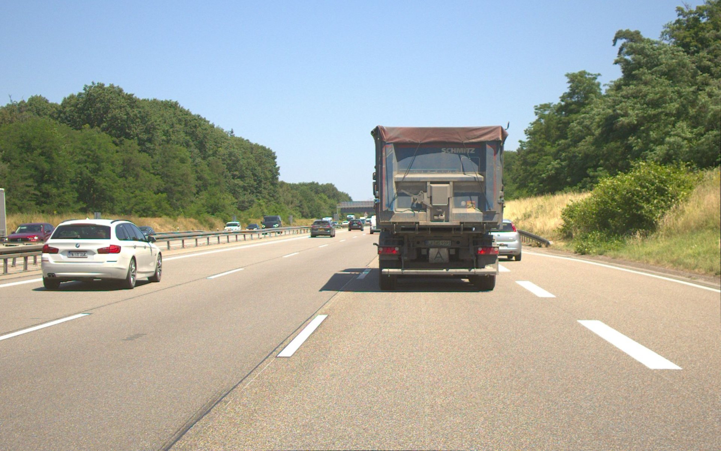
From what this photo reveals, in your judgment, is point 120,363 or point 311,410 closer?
point 311,410

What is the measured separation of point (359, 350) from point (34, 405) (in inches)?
199

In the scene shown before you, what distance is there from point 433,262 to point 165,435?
1815 cm

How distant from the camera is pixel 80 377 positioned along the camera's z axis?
12.4 meters

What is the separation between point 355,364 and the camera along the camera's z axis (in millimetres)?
13481

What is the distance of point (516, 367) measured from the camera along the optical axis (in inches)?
521

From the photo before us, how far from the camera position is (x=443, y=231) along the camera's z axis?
24.9m

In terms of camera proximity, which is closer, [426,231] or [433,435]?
[433,435]

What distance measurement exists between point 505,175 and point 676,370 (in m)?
11.7

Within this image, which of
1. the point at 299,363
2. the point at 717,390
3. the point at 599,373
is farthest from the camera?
the point at 299,363

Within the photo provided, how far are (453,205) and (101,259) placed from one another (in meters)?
6.74

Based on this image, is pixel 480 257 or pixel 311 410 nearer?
pixel 311 410

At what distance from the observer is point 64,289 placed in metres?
27.0

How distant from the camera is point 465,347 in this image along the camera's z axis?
49.8 feet

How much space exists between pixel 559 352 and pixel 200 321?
6.42 m

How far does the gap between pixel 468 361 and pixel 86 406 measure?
465 centimetres

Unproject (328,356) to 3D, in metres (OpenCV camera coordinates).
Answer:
(-0.32, 1.49, 14.17)

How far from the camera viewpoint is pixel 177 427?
954 centimetres

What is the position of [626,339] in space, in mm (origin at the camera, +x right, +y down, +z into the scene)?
(3454, 1512, 16567)

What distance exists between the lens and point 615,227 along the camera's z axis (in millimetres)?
57912

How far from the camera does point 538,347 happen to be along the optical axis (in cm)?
1515

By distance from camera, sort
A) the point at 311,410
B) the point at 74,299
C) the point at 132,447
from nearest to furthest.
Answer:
the point at 132,447
the point at 311,410
the point at 74,299

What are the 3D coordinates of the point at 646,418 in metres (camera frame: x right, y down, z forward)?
(2.21, 1.50, 9.88)
